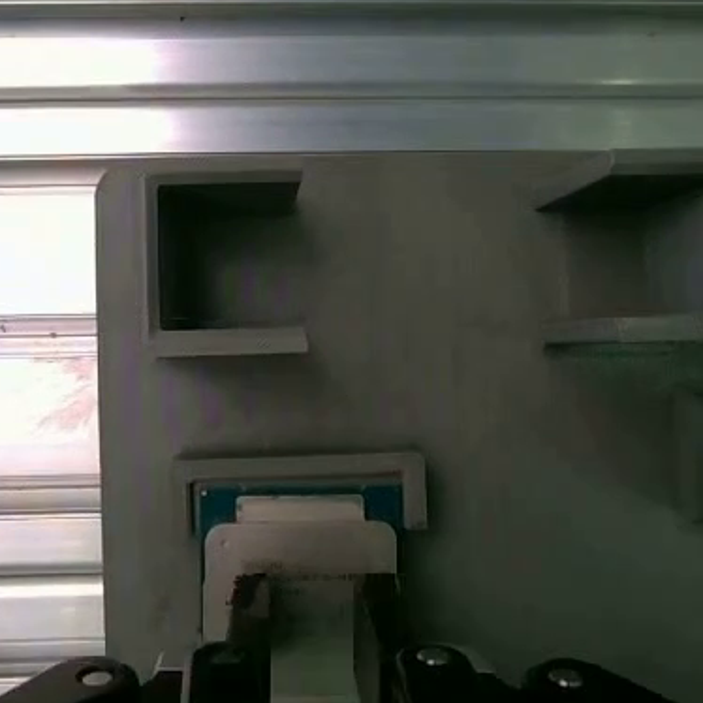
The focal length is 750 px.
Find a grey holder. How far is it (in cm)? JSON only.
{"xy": [670, 241], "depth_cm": 17.2}
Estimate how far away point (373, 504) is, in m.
0.167
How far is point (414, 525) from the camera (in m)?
0.167
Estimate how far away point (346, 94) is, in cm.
19.1
